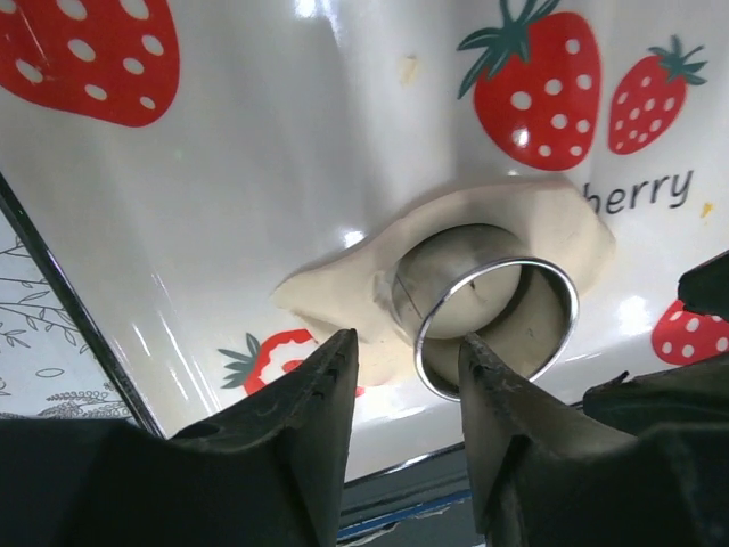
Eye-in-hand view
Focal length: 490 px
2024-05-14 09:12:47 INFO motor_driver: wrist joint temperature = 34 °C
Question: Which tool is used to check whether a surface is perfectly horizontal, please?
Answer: A spirit level

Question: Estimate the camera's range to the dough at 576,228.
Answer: 7.2 inches.

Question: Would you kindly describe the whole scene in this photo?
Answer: A round, open cutter rests on a flattened piece of soft, beige dough-like material. Beneath it is a shiny tray decorated with fruit pictures and some lettering. Dark gripper fingers reach in from the lower part of the view.

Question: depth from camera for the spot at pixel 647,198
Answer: 7.5 inches.

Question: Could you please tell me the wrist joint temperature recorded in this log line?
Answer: 34 °C

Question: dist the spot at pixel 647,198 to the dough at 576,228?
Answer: 1.5 inches.

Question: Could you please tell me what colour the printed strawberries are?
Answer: The printed strawberries are red with white spots.

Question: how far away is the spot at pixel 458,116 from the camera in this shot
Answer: 6.2 inches.

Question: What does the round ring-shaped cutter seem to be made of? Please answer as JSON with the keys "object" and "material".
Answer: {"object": "round cutter", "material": "metal"}

